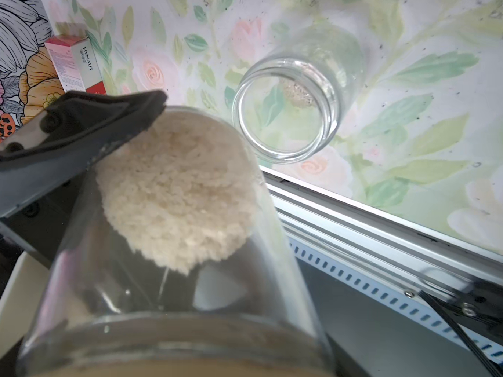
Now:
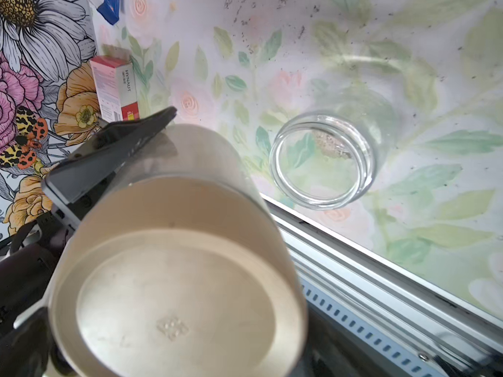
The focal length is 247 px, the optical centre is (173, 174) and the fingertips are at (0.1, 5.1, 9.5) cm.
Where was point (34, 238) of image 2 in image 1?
out of view
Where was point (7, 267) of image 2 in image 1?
out of view
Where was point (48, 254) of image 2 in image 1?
out of view
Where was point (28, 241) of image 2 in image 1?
out of view
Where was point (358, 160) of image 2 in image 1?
[320, 104]
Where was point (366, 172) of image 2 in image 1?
[330, 116]
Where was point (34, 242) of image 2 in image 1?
out of view
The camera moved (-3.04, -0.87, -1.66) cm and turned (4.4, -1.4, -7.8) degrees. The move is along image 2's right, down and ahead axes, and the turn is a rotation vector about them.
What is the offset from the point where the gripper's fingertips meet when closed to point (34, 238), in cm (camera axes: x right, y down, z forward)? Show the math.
In image 1: out of view, so can't triangulate
Depth ~ 21.6 cm
Right of the camera ~ -12.2 cm
Down from the camera ~ 5.2 cm
Offset = (right, down, depth) - fingertips = (-12.2, 5.2, 21.6) - (0.1, 5.1, 9.5) = (-12.3, 0.1, 12.1) cm
Would closing now pinch that exact spot? no
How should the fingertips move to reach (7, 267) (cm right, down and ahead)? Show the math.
In image 1: out of view, so can't triangulate
Depth ~ 19.1 cm
Right of the camera ~ -12.9 cm
Down from the camera ~ 6.7 cm
Offset = (right, down, depth) - fingertips = (-12.9, 6.7, 19.1) - (0.1, 5.1, 9.5) = (-13.0, 1.6, 9.6) cm
Would closing now pinch that exact spot? no
